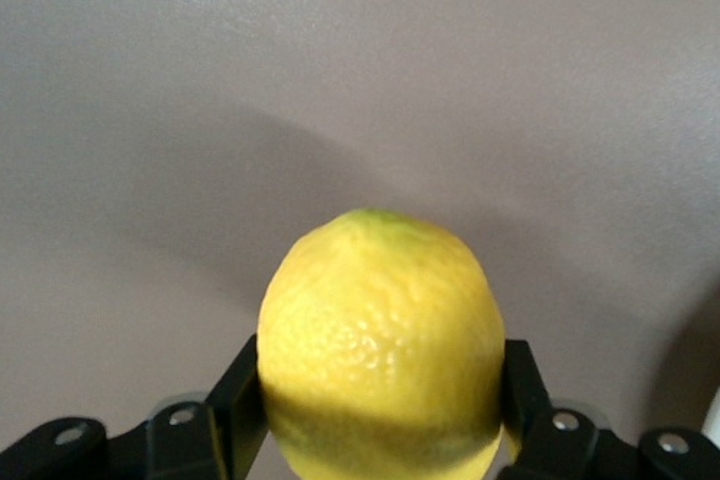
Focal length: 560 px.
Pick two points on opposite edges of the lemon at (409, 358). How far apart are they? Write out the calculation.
Physical size ≈ 5.6 cm
Edges: (258, 358), (501, 358)
Apparent size = 501 − 258 = 243 px
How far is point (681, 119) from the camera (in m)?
0.214
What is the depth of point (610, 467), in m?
0.105
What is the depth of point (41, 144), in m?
0.220
